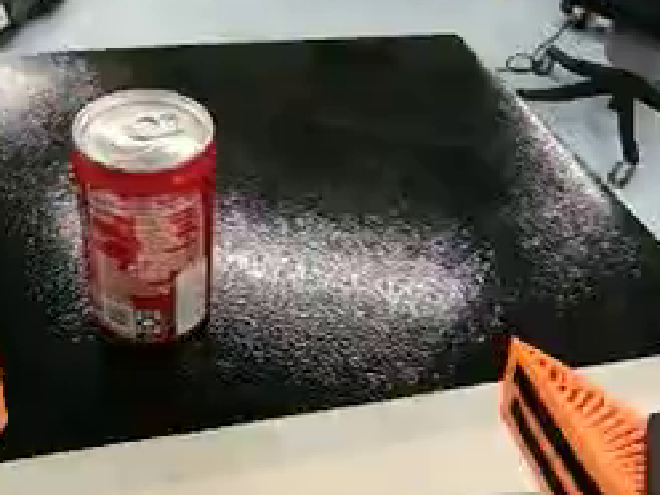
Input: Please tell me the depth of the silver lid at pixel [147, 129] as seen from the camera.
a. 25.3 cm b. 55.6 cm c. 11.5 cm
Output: a.
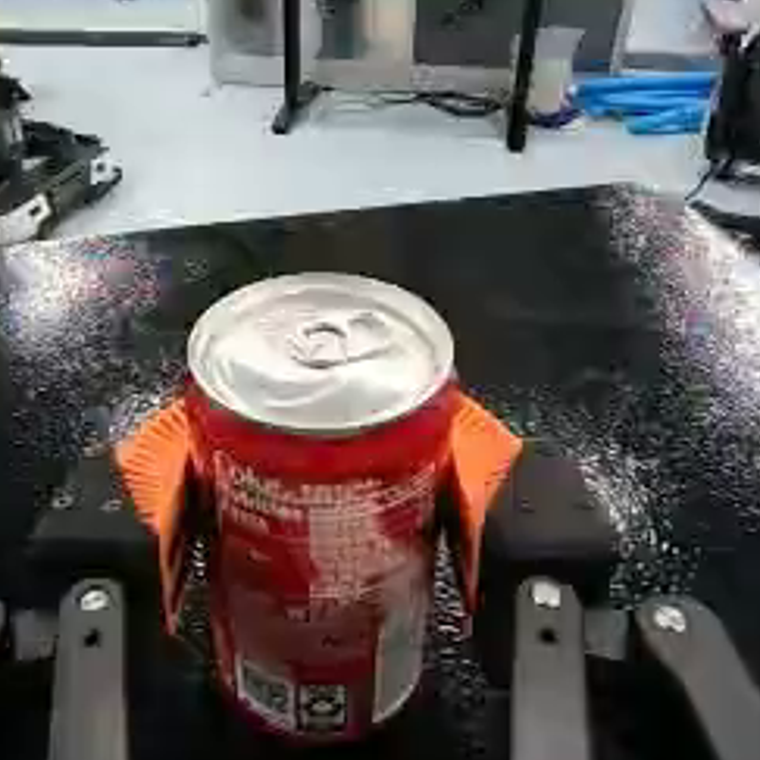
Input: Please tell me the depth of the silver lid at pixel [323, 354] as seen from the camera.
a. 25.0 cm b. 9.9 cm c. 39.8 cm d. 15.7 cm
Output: d.
